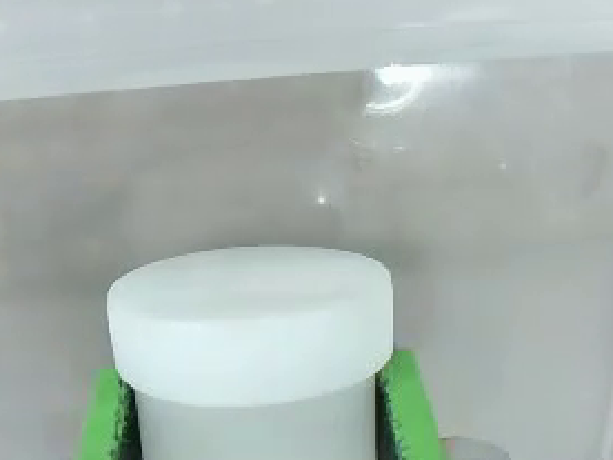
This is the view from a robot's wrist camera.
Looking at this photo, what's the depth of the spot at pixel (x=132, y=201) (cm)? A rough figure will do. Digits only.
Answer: 16
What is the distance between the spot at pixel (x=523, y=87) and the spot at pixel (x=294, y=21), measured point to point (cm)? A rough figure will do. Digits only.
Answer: 9
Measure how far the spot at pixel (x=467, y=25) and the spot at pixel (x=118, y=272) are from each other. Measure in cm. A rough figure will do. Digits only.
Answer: 11
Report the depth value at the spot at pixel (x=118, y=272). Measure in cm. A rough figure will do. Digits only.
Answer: 17
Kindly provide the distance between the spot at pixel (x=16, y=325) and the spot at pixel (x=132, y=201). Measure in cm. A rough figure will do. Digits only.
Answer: 4
